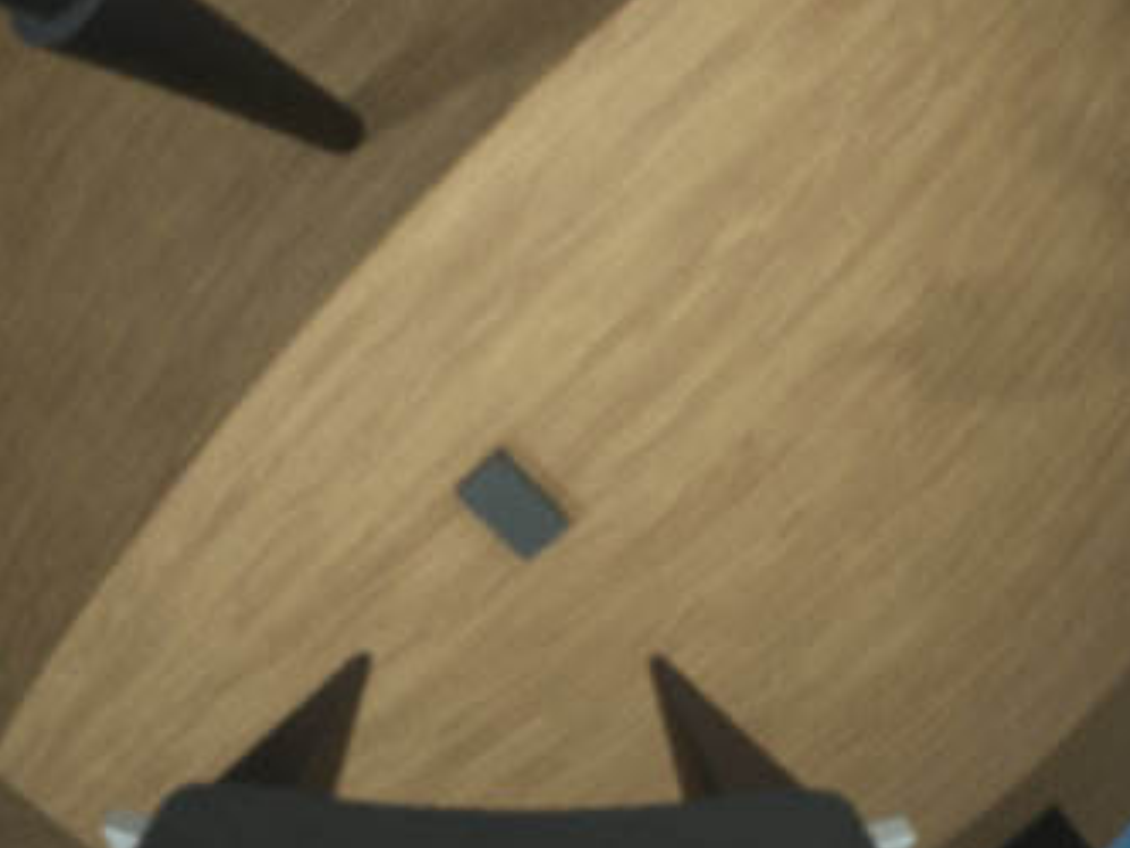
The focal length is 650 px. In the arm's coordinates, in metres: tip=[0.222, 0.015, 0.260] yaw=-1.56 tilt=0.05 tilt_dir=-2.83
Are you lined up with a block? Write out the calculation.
Block: at (512, 505)
Where the gripper would land: (506, 394)
Gap right in the picture ≈ 0.003 m
Gap up in the picture ≈ -0.062 m
Picture right, in the arm's axes = (cos(yaw), sin(yaw)) = (cos(-1.56), sin(-1.56)) = (0.011, -1.000)
Picture up, in the arm's axes = (-sin(yaw), cos(yaw)) = (1.000, 0.011)
Move = gap right × picture right + gap up × picture up = 0.003 × (0.011, -1.000) + (-0.062) × (1.000, 0.011) = (-0.062, -0.004) m
New position = tip + move = (0.222, 0.015) + (-0.062, -0.004) = (0.160, 0.011) m
Distance to move = √((-0.062)² + (-0.004)²) = 0.062 m
Lined up (within 0.02 m)? 0.062 ≥ 0.02, so no
